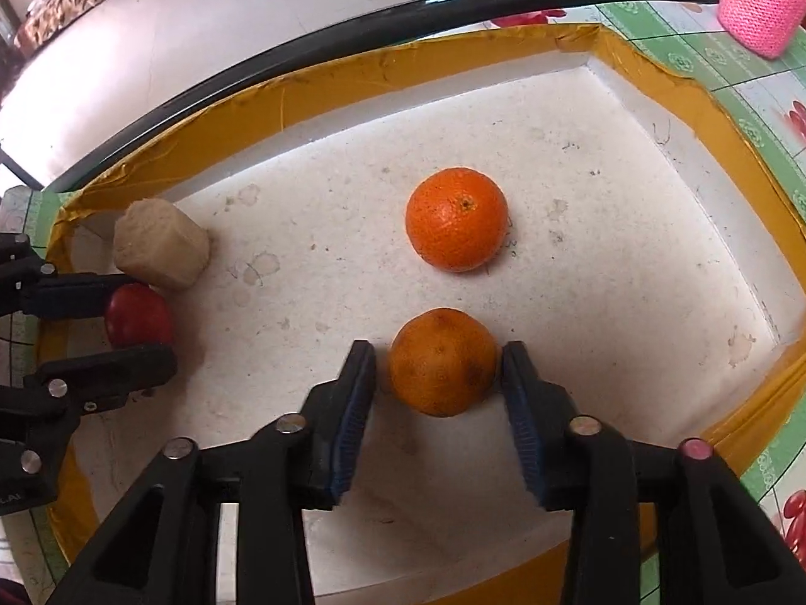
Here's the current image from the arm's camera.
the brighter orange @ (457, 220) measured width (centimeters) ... 3.4
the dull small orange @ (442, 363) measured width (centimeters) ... 3.2
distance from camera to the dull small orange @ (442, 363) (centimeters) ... 9.9
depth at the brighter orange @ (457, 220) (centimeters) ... 11.8
